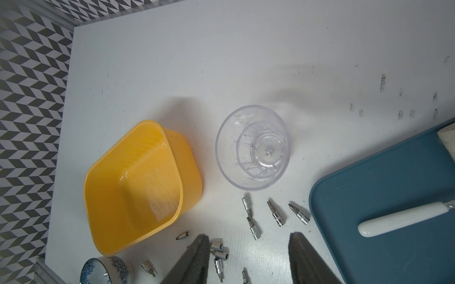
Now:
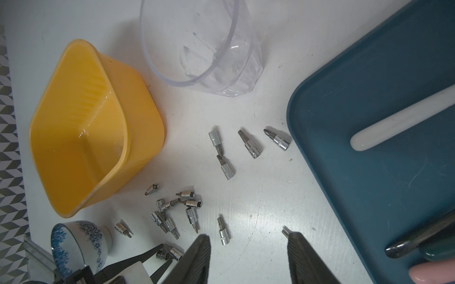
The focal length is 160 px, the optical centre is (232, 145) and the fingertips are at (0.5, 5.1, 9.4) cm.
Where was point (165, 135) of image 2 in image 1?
[202, 191]
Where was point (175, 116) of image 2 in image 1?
[212, 177]
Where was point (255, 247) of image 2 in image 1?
out of view
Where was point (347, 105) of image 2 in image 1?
[355, 199]
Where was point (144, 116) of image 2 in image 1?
[191, 181]
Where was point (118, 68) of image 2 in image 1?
[176, 142]
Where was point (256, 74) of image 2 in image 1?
[285, 161]
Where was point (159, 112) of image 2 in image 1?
[199, 172]
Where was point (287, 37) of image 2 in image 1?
[310, 139]
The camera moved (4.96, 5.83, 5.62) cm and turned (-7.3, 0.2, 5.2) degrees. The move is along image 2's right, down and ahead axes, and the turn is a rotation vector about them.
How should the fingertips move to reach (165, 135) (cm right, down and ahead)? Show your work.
Same point in image 1: (202, 191)
Lens distortion: small
With the camera's turn undone = (202, 191) rotated by (7.3, -0.2, -5.2) degrees = (206, 172)
Shift in x = 206 - 165 = 41 px
Pixels from centre = 206 - 232 = -26 px
Depth = (focal length * move right - pixels from centre * move ahead) / shift = (160 * 4.96 - (-26) * 5.62) / 41 = (793.6 - (-146.12)) / 41 = 939.72 / 41 = 22.9 cm
Right of the camera = (x - centre x) * depth / focal length = (165 - 232) * 22.9 / 160 = -9.6 cm
Down from the camera = (y - centre y) * depth / focal length = (135 - 145) * 22.9 / 160 = -1.4 cm
Offset = (right, down, depth) - fingertips = (-9.6, -1.4, 22.9) - (0.5, 5.1, 9.4) = (-10.1, -6.5, 13.5) cm
Would the fingertips close on that exact spot? no
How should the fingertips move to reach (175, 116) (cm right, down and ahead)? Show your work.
Same point in image 1: (212, 177)
Lens distortion: small, but non-square pixels can throw off triangulation
Depth: about 22.9 cm
Right of the camera: about -8.2 cm
Down from the camera: about -3.9 cm
Offset = (right, down, depth) - fingertips = (-8.2, -3.9, 22.9) - (0.5, 5.1, 9.4) = (-8.7, -9.0, 13.5) cm
Would the fingertips close on that exact spot? no
